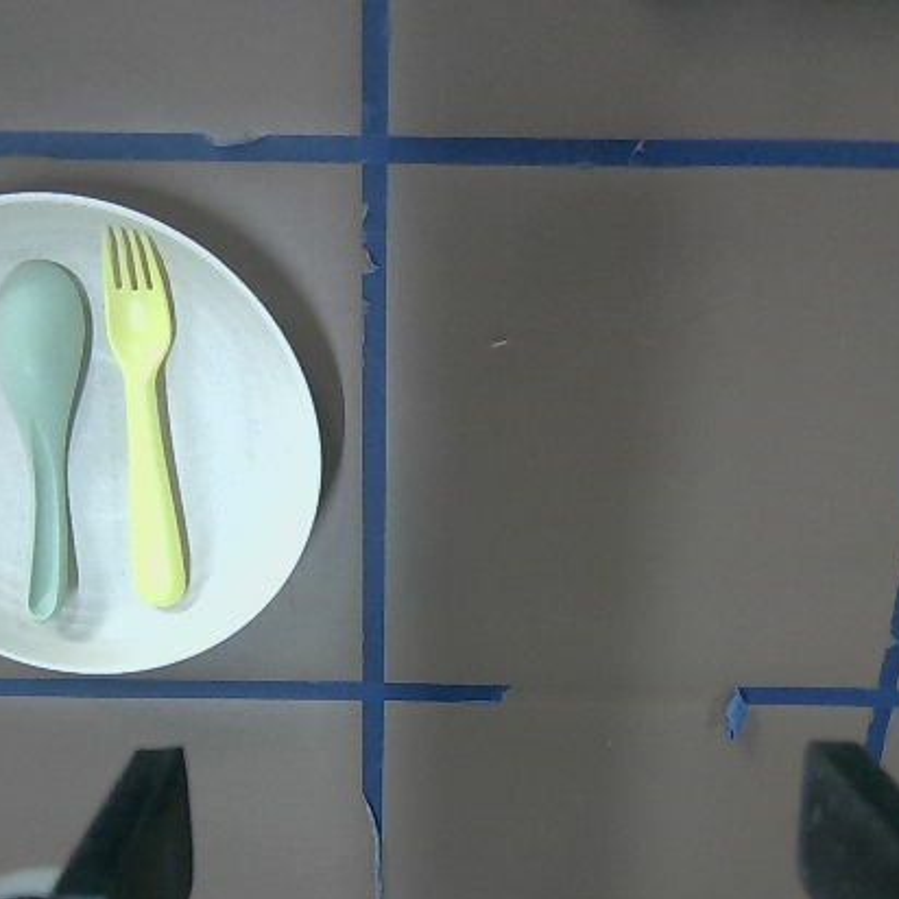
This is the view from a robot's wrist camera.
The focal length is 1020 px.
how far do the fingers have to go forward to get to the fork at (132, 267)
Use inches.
10.0 inches
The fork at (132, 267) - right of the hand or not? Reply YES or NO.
NO
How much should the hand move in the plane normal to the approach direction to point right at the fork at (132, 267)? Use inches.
left 5.0 inches, up 3.4 inches
